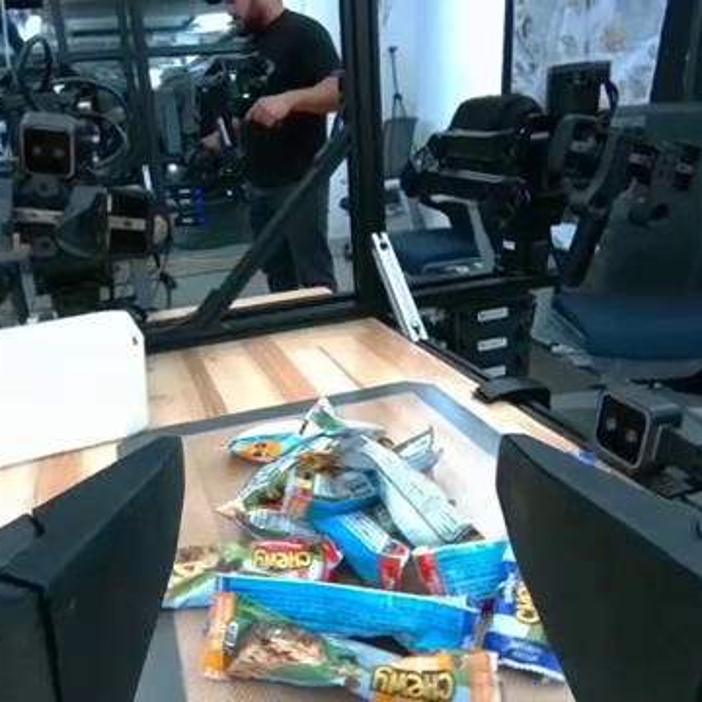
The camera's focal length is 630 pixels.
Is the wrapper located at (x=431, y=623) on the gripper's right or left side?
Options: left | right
right
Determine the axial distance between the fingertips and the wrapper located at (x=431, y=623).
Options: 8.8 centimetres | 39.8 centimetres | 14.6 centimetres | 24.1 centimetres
14.6 centimetres
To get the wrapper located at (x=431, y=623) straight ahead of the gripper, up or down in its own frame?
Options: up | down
down
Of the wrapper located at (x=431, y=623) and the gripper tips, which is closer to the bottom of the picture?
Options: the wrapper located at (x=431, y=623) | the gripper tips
the wrapper located at (x=431, y=623)
